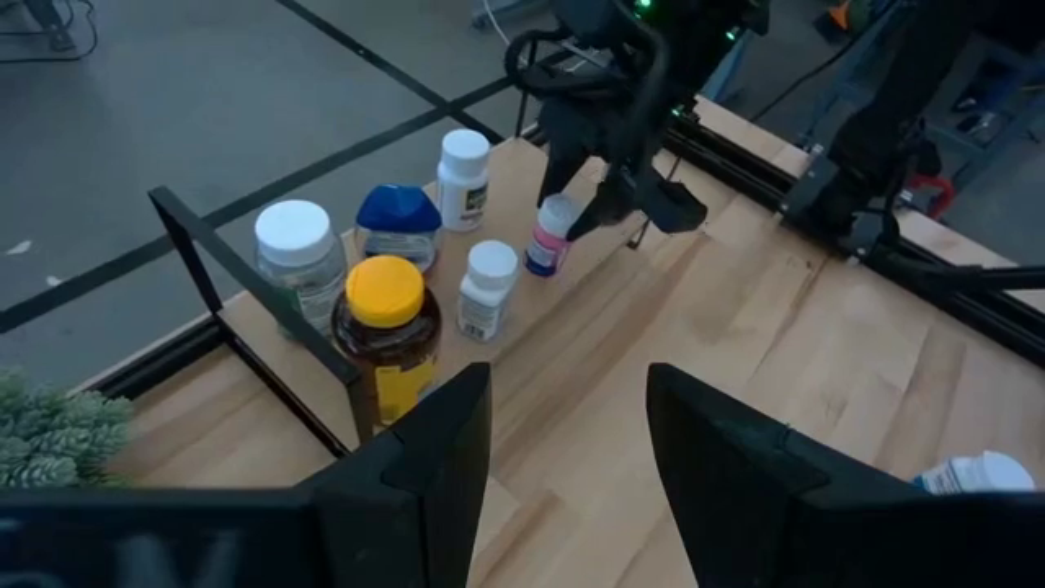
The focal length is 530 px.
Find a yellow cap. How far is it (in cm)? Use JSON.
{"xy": [386, 283], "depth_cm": 32.5}
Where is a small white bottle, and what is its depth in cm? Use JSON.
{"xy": [466, 146], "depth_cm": 48.9}
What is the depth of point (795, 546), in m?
0.06
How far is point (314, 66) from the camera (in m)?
2.31
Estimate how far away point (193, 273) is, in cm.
40.8
